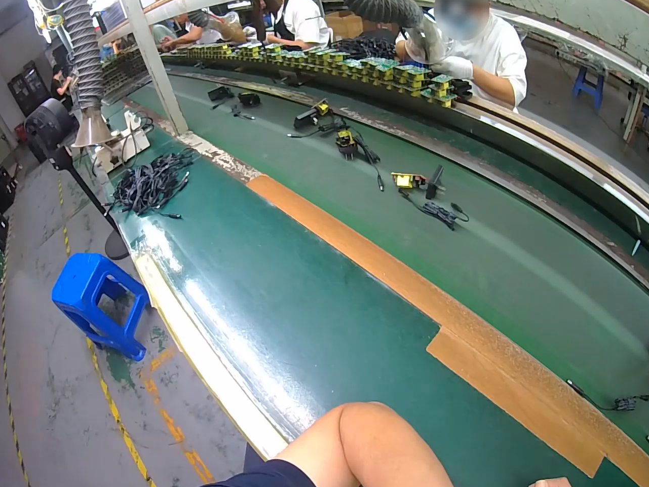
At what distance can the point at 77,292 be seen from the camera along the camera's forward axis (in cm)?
91.5

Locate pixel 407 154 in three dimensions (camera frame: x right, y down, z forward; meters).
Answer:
(0.187, -0.196, 0.661)

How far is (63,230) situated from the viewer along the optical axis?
1.943 meters

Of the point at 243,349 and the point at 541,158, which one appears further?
the point at 541,158

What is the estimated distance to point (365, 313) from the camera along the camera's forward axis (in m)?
0.439

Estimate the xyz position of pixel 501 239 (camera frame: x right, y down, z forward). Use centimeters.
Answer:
(30.8, -0.8, 47.6)

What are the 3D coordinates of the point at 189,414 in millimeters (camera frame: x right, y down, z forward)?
(-522, 687, 1024)

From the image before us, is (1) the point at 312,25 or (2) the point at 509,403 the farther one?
(1) the point at 312,25

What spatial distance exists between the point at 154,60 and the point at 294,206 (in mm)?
616

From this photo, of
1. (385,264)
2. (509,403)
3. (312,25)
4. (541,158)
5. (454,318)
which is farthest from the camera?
(312,25)

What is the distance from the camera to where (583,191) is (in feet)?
1.653

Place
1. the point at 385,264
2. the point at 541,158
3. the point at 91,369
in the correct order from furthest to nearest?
1. the point at 91,369
2. the point at 541,158
3. the point at 385,264

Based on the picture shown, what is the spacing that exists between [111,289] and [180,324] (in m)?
1.276

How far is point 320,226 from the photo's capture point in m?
0.556

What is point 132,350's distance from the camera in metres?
1.162

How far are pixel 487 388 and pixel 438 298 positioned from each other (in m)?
0.153

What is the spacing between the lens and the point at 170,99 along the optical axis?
2.606 feet

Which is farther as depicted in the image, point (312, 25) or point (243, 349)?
point (312, 25)

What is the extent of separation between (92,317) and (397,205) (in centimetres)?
123.4

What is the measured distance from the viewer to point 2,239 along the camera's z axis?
1.883 metres

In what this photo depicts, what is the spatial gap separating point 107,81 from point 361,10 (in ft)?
6.966

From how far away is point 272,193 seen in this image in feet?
2.055

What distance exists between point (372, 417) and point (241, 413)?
0.621 feet
